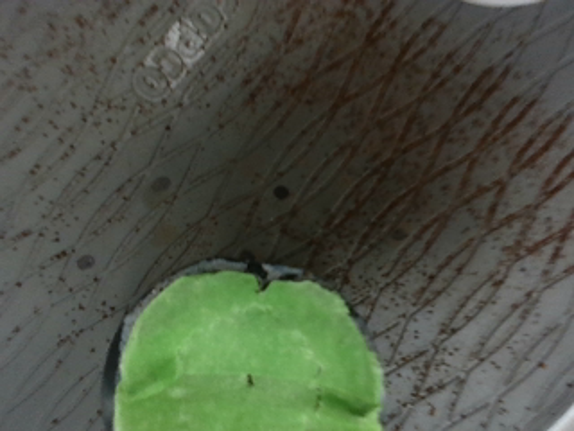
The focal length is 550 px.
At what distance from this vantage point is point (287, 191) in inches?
5.60

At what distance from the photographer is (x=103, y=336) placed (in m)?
0.14

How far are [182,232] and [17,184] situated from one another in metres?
0.04

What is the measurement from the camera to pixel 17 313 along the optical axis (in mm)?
142

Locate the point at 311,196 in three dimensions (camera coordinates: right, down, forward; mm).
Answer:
(4, -5, 142)

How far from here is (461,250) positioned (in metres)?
0.14

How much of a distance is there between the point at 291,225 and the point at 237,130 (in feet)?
0.09

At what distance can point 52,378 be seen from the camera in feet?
0.47

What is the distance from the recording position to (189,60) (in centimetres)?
14.2

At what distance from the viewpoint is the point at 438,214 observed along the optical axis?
14.2 cm

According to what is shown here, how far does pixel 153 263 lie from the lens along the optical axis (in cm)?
14.2

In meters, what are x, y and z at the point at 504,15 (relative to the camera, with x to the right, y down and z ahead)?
(0.054, -0.051, 0.142)

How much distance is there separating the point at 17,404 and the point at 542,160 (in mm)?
148

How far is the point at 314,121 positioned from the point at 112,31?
0.187 feet

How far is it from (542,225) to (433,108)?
41mm

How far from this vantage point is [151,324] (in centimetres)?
10.2

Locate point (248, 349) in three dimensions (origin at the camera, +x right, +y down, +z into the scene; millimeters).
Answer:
(-9, 26, 108)
